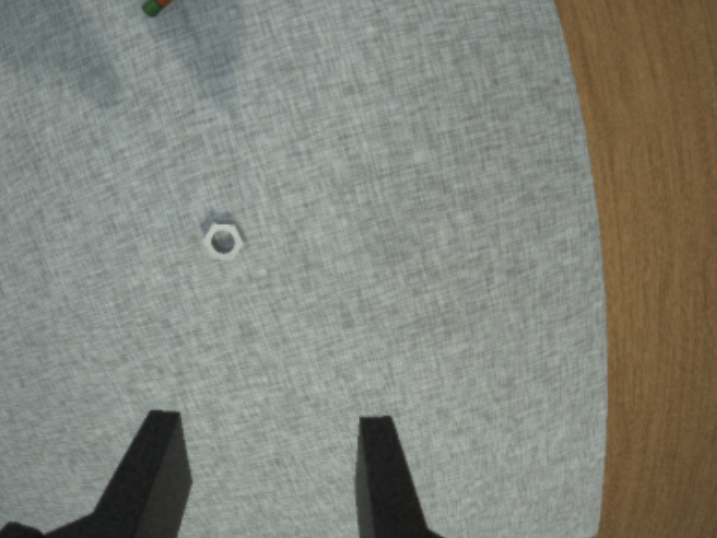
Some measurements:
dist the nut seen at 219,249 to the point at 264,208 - 3.3 cm
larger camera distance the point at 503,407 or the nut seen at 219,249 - The point at 503,407
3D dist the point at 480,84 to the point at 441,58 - 2.5 cm
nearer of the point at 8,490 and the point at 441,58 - The point at 441,58
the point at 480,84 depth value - 24.3 cm
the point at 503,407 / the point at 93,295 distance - 27.3 cm
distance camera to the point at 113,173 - 23.9 cm
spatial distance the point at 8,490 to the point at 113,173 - 30.3 cm
